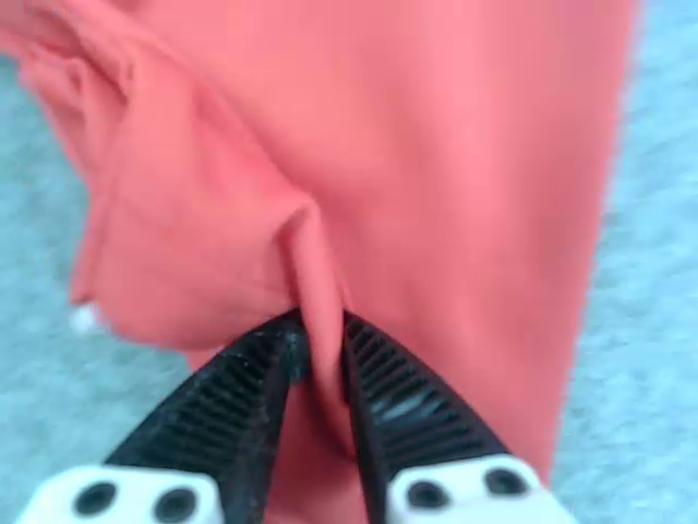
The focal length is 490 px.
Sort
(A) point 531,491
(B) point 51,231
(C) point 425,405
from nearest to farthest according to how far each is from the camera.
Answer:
(A) point 531,491 < (C) point 425,405 < (B) point 51,231

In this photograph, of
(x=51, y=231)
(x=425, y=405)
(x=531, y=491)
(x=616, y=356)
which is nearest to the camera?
(x=531, y=491)

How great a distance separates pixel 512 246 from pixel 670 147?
44 millimetres

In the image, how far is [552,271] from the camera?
5.10 inches

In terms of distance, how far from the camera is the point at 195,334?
0.413 ft

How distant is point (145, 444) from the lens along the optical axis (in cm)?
8.4

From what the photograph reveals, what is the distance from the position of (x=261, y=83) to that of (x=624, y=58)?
3.14 inches

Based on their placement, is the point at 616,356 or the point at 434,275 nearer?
the point at 434,275

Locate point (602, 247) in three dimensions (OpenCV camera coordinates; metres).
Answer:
(0.069, -0.002, 0.132)

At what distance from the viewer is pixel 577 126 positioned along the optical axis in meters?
0.114

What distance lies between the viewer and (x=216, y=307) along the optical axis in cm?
12.3

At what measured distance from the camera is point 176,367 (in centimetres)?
13.9

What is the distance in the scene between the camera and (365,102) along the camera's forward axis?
109 millimetres

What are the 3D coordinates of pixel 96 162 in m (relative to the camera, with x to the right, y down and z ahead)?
(-0.052, -0.020, 0.106)

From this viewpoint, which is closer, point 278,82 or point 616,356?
point 278,82

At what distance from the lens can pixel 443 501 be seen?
74 mm

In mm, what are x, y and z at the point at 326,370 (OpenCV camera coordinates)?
(-4, 28, 122)

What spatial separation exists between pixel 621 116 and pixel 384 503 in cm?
9.9

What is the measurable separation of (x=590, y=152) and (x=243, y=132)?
3.15 inches

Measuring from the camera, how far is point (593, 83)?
111 mm

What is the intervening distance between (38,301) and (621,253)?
0.503 ft

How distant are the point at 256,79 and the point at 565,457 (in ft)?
0.502

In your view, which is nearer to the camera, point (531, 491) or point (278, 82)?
point (531, 491)
